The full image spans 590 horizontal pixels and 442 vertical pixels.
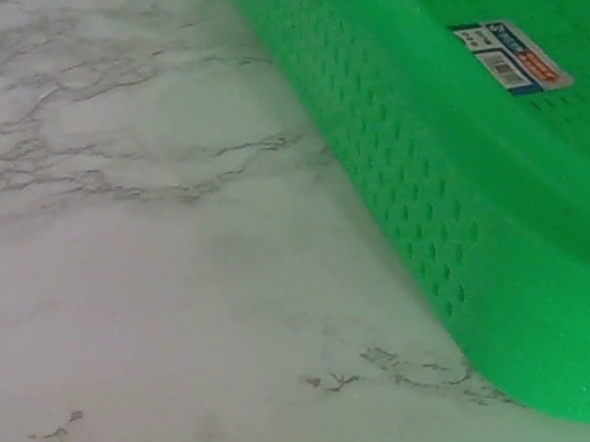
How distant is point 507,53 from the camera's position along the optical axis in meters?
0.29

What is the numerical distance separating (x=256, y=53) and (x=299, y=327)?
14.8cm

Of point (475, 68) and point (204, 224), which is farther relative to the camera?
point (204, 224)

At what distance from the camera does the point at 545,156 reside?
0.10 m

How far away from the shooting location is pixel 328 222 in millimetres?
221

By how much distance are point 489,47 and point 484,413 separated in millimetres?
176

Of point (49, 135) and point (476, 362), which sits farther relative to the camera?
point (49, 135)

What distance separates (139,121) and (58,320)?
0.10 m

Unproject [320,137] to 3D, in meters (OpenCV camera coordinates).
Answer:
(0.009, -0.032, 0.253)

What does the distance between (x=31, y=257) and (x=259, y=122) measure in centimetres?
10.5

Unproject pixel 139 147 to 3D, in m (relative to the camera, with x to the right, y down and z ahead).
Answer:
(-0.060, -0.028, 0.242)

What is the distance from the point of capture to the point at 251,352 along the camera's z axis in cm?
18.2

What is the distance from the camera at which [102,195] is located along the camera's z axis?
222 mm

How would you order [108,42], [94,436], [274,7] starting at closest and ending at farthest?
1. [94,436]
2. [274,7]
3. [108,42]

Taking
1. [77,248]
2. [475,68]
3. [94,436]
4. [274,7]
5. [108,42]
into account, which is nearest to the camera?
[475,68]

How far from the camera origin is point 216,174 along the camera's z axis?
0.23 metres

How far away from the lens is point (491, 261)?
0.14 metres

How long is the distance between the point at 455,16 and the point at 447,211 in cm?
19.1

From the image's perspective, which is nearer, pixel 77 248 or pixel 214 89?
pixel 77 248

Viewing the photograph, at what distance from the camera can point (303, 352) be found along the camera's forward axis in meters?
0.18

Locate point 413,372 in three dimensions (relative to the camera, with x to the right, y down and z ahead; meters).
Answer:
(0.034, 0.043, 0.183)

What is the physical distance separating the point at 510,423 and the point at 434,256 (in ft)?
0.16

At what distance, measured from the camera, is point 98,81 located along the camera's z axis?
0.885ft
